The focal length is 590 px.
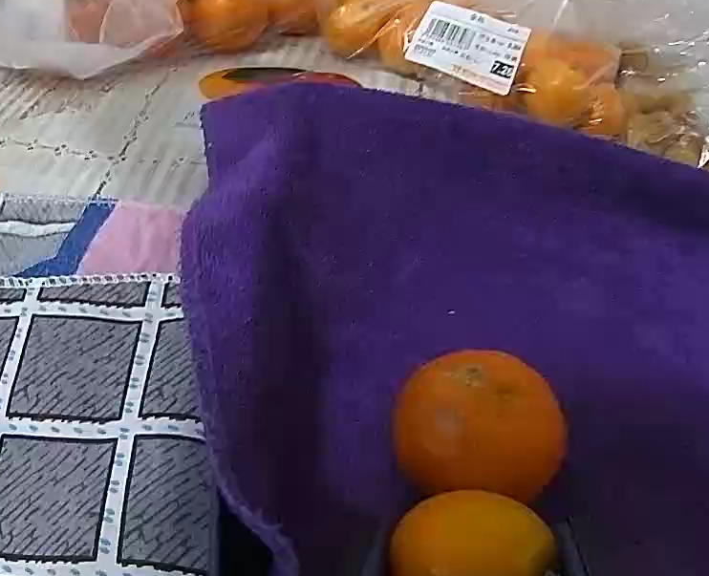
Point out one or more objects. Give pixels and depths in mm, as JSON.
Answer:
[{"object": "bigger orange", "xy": [478, 427], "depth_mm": 123}, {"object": "yellow-orange fruit", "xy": [472, 568], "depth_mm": 95}, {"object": "purple towel", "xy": [578, 257], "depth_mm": 212}]

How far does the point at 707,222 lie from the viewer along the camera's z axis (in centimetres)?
22.7

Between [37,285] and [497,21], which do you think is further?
[497,21]

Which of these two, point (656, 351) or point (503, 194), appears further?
point (503, 194)

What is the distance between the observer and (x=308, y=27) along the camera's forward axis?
0.30 meters

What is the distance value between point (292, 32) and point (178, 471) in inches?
9.88

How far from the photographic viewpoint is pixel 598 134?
0.918 ft

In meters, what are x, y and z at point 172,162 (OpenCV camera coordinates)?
(-0.072, -0.050, 0.219)

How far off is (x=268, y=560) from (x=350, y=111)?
0.15m

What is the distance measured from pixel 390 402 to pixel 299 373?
0.03 meters

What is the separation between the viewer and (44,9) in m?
0.21

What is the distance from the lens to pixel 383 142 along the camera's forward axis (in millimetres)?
199

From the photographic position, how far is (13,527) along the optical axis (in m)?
0.12

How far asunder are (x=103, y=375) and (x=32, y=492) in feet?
0.13

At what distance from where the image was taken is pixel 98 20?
0.730 feet

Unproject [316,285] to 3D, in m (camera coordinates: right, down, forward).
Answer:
(-0.011, -0.001, 0.170)

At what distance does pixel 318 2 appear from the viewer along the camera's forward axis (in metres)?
0.29

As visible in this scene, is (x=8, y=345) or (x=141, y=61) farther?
(x=141, y=61)
